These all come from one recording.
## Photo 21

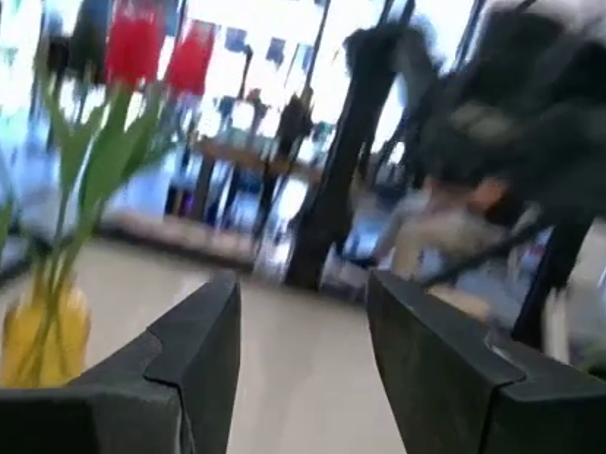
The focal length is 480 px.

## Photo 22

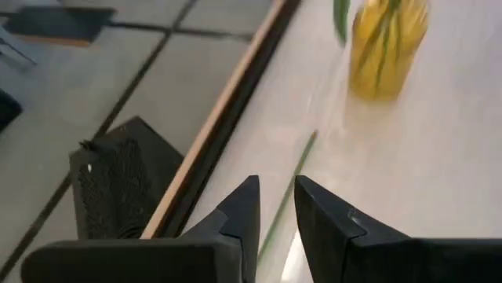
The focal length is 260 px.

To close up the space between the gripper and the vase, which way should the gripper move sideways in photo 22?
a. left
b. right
b
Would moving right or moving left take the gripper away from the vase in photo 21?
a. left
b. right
b
